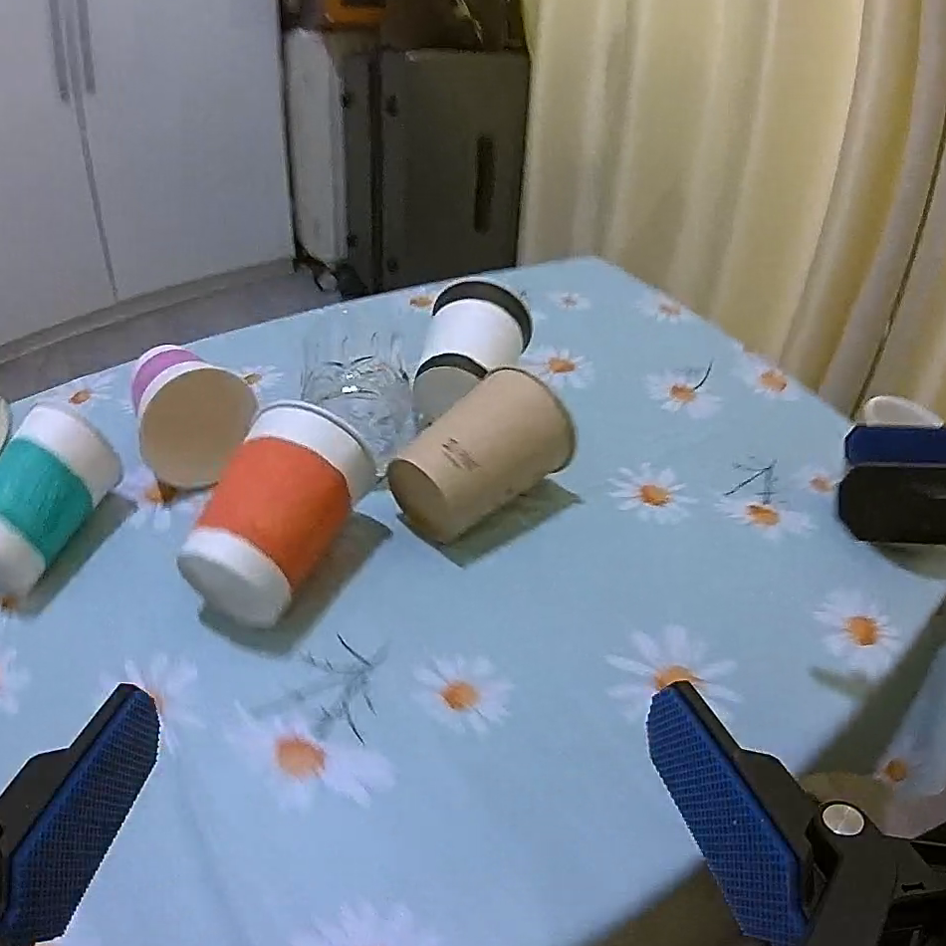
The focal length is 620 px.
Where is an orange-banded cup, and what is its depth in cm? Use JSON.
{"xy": [280, 516], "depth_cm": 26.8}
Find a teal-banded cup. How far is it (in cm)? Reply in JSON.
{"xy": [36, 496], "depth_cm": 28.2}
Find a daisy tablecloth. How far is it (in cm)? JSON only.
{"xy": [504, 650], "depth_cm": 28.1}
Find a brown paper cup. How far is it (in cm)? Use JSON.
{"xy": [484, 456], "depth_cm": 30.2}
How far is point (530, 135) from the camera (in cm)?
108.4
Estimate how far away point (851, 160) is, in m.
0.599
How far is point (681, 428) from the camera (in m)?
0.406
